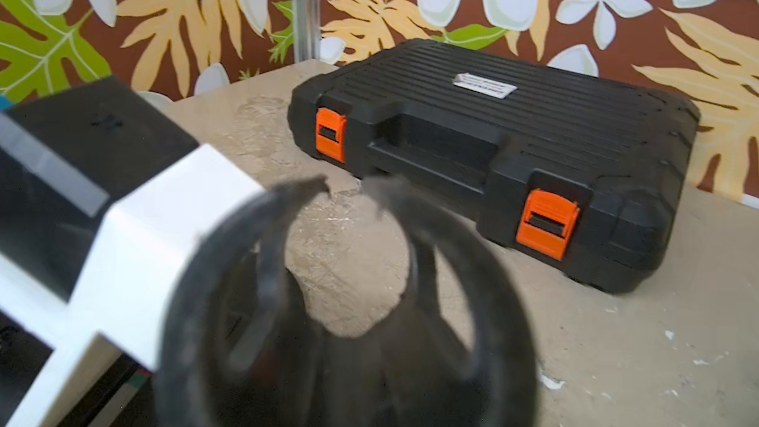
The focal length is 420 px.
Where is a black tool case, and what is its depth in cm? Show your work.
Pixel: (549, 152)
Edge pixels: (290, 105), (678, 202)
Apparent size = √((678 − 290)² + (202 − 105)²) = 400 px
Physical size ≈ 35.1 cm
Distance = focal length × physical size ÷ apparent size = 420 × 35.1 ÷ 400 = 36.9 cm
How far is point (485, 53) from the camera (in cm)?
56.3
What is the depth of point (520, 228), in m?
0.339
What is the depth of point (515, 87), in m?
0.464
